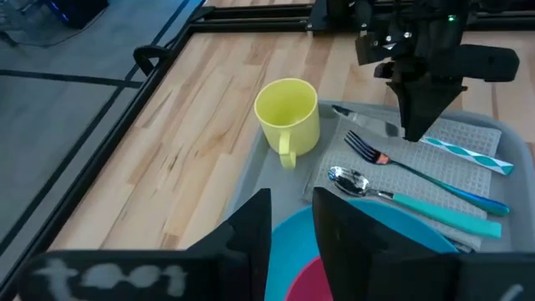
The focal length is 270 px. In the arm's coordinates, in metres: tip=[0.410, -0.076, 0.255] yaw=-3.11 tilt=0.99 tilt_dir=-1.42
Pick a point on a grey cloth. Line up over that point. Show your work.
Grey cloth: at (476, 133)
Where the gripper would land: (316, 285)
Error right in the image ≈ 0.225 m
Error up in the image ≈ 0.178 m
Image right, in the arm's axes = (cos(yaw), sin(yaw)) = (cos(-3.11), sin(-3.11)) = (-1.000, -0.032)
Image up, in the arm's axes = (-sin(yaw), cos(yaw)) = (0.032, -1.000)
Move = error right · image right + error up · image up = 0.225 · (-1.000, -0.032) + 0.178 · (0.032, -1.000) = (-0.219, -0.185) m
Target = tip + move = (0.410, -0.076) + (-0.219, -0.185) = (0.191, -0.261) m
Distance to move = √((-0.219)² + (-0.185)²) = 0.287 m
Lined up to begin with (within 0.02 m)? 0.287 ≥ 0.02, so no
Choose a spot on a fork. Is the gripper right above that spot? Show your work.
Fork: at (393, 160)
Where the gripper would land: (316, 285)
Error right in the image ≈ 0.117 m
Error up in the image ≈ 0.157 m
Image right, in the arm's axes = (cos(yaw), sin(yaw)) = (cos(-3.11), sin(-3.11)) = (-1.000, -0.032)
Image up, in the arm's axes = (-sin(yaw), cos(yaw)) = (0.032, -1.000)
Move = error right · image right + error up · image up = 0.117 · (-1.000, -0.032) + 0.157 · (0.032, -1.000) = (-0.112, -0.161) m
Target = tip + move = (0.410, -0.076) + (-0.112, -0.161) = (0.298, -0.237) m
Distance to move = √((-0.112)² + (-0.161)²) = 0.196 m
Lined up (within 0.02 m)? 0.196 ≥ 0.02, so no
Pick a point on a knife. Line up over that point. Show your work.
Knife: at (452, 150)
Where the gripper would land: (316, 285)
Error right in the image ≈ 0.189 m
Error up in the image ≈ 0.158 m
Image right, in the arm's axes = (cos(yaw), sin(yaw)) = (cos(-3.11), sin(-3.11)) = (-1.000, -0.032)
Image up, in the arm's axes = (-sin(yaw), cos(yaw)) = (0.032, -1.000)
Move = error right · image right + error up · image up = 0.189 · (-1.000, -0.032) + 0.158 · (0.032, -1.000) = (-0.184, -0.164) m
Target = tip + move = (0.410, -0.076) + (-0.184, -0.164) = (0.226, -0.240) m
Distance to move = √((-0.184)² + (-0.164)²) = 0.246 m
Lined up to begin with (within 0.02 m)? 0.246 ≥ 0.02, so no
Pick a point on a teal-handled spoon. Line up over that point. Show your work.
Teal-handled spoon: at (394, 197)
Where the gripper would land: (316, 285)
Error right in the image ≈ 0.105 m
Error up in the image ≈ 0.105 m
Image right, in the arm's axes = (cos(yaw), sin(yaw)) = (cos(-3.11), sin(-3.11)) = (-1.000, -0.032)
Image up, in the arm's axes = (-sin(yaw), cos(yaw)) = (0.032, -1.000)
Move = error right · image right + error up · image up = 0.105 · (-1.000, -0.032) + 0.105 · (0.032, -1.000) = (-0.102, -0.108) m
Target = tip + move = (0.410, -0.076) + (-0.102, -0.108) = (0.308, -0.184) m
Distance to move = √((-0.102)² + (-0.108)²) = 0.149 m
Lined up to begin with (within 0.02 m)? 0.149 ≥ 0.02, so no
